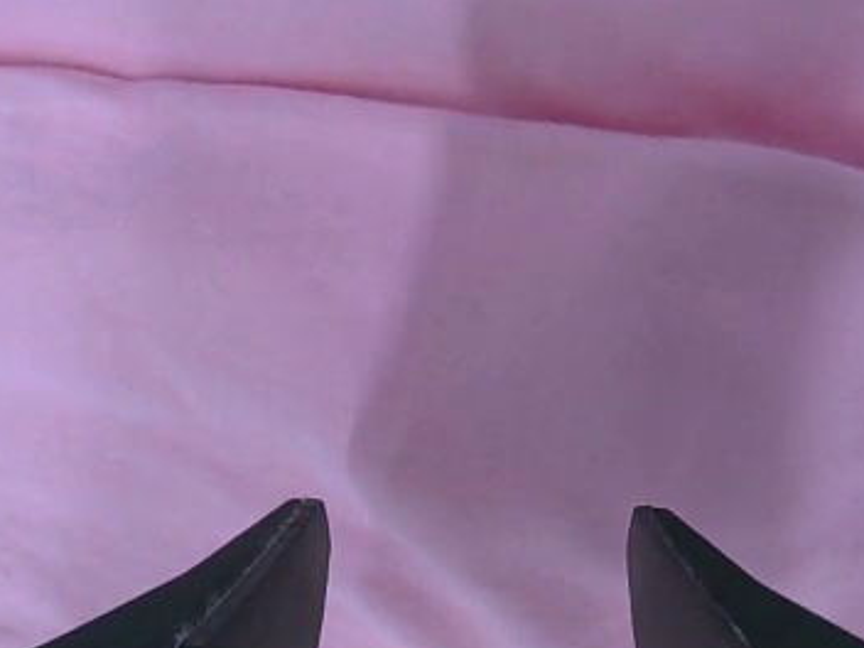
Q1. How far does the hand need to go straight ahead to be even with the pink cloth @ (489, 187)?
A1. around 6.0 cm

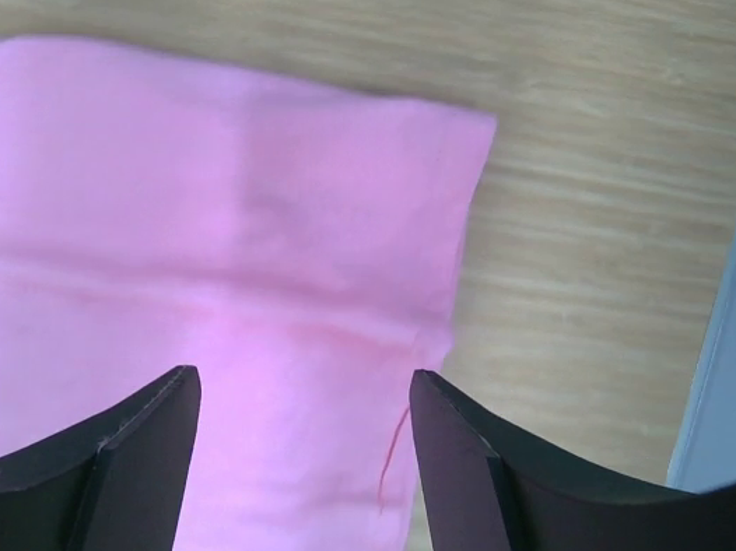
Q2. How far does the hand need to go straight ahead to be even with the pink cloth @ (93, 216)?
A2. around 12.7 cm

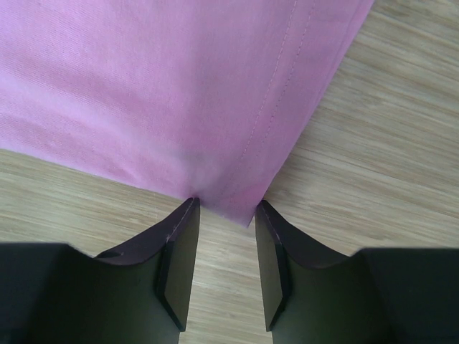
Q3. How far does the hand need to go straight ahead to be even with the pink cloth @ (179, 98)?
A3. around 2.0 cm

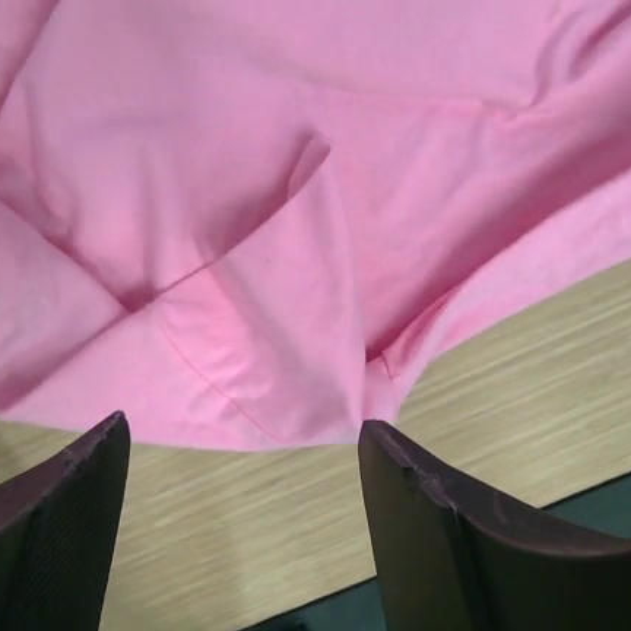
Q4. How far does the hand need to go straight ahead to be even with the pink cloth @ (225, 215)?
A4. around 15.2 cm

